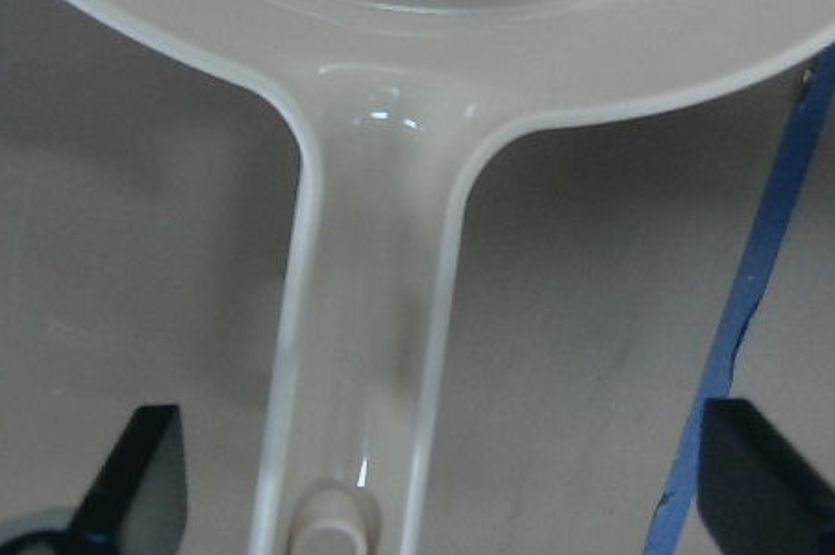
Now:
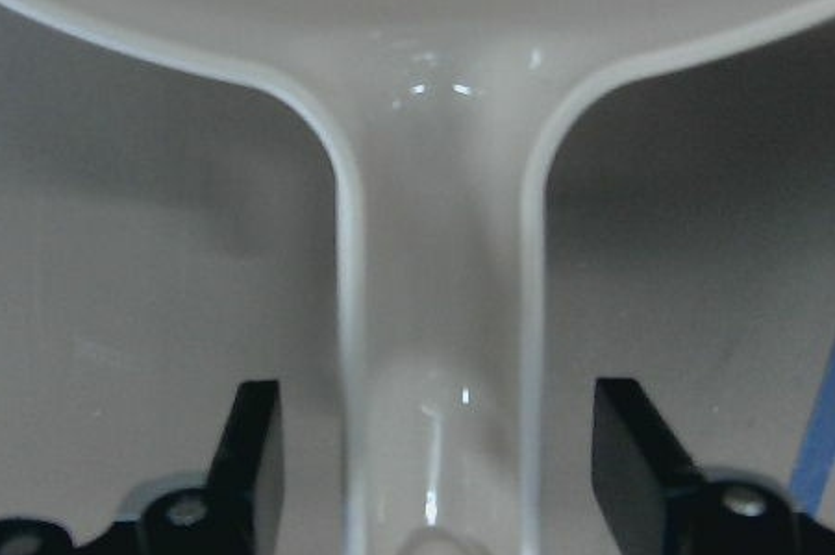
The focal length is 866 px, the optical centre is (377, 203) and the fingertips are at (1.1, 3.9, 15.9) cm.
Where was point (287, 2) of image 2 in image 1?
[280, 25]
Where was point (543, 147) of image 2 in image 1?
[467, 173]
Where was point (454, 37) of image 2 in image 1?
[409, 75]
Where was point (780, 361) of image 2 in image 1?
[666, 364]
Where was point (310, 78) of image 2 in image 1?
[294, 89]
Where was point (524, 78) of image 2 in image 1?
[459, 116]
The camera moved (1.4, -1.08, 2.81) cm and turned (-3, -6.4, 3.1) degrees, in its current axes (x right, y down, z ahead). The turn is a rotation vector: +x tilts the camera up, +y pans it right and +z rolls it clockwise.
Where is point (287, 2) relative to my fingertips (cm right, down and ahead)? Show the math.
In image 1: (280, 25)
Lens distortion: small
Corrected for the turn = (280, 25) rotated by (3, 6.4, -3.1) degrees = (366, -18)
Shift in x = 366 − 287 = 79 px
Pixels from centre = 366 − 377 = -11 px
Depth = (focal length × move right − pixels from centre × move ahead) / shift = (866 × 1.4 − (-11) × 2.81) / 79 = (1212.4 − (-30.91)) / 79 = 1243.31 / 79 = 15.7 cm
Right of the camera = (x − centre x) × depth / focal length = (287 − 377) × 15.7 / 866 = -1.6 cm
Down from the camera = (y − centre y) × depth / focal length = (2 − 203) × 15.7 / 866 = -3.6 cm
From the fingertips = (right, down, depth) − fingertips = (-1.6, -3.6, 15.7) − (1.1, 3.9, 15.9) = (-2.7, -7.5, -0.2) cm
Between the fingers? no
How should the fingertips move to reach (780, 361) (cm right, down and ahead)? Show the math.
In image 1: (666, 364)
Lens distortion: small
Corrected for the turn = (666, 364) rotated by (3, 6.4, -3.1) degrees = (783, 305)
Shift in y = 305 − 361 = -56 px
Pixels from centre = 305 − 203 = 102 px
Depth = (focal length × move down − pixels from centre × move ahead) / shift = (866 × (-1.08) − 102 × 2.81) / (-56) = (-935.28 − 286.62) / (-56) = -1221.9 / (-56) = 21.8 cm
Right of the camera = (x − centre x) × depth / focal length = (780 − 377) × 21.8 / 866 = 10.1 cm
Down from the camera = (y − centre y) × depth / focal length = (361 − 203) × 21.8 / 866 = 4.0 cm
From the fingertips = (right, down, depth) − fingertips = (10.1, 4.0, 21.8) − (1.1, 3.9, 15.9) = (9.0, 0.1, 5.9) cm
Between the fingers? no
